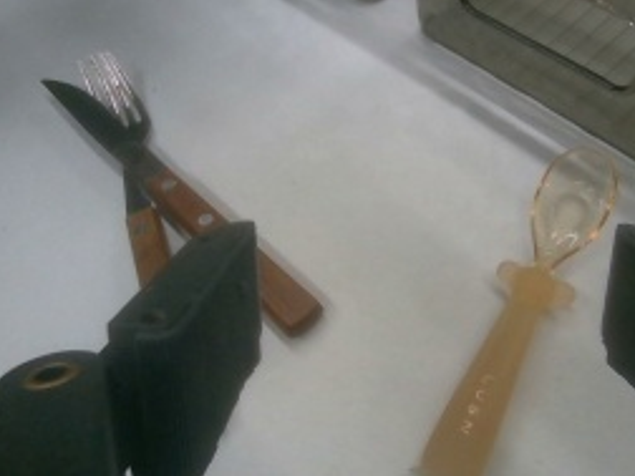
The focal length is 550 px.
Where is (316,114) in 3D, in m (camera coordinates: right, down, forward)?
(0.000, -0.058, 0.256)

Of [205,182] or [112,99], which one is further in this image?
[112,99]

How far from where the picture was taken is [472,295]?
0.19m

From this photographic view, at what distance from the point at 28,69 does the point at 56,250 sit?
0.433 feet

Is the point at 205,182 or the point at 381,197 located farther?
the point at 205,182

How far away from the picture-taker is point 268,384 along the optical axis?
198 mm

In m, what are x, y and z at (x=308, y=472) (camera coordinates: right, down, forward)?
(-0.002, 0.075, 0.180)

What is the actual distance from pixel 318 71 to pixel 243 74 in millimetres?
40

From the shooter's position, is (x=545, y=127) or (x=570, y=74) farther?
(x=545, y=127)

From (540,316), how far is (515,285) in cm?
1.3

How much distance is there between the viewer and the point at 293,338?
0.20 meters

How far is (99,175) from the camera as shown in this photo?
0.27 meters

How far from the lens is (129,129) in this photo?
0.28 m

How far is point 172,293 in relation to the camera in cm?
7.8

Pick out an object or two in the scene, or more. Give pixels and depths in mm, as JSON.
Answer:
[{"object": "translucent amber spoon", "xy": [517, 326], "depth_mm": 174}]

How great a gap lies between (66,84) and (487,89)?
0.22 metres

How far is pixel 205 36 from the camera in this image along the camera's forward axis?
0.30 meters

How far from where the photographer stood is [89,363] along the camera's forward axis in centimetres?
7.0
